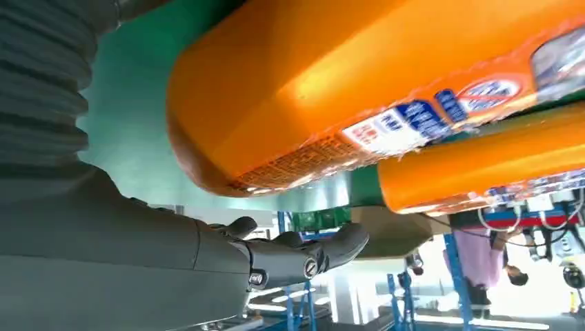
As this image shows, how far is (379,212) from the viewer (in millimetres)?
689

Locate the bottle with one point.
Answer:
(359, 90)

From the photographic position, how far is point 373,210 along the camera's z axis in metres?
0.697
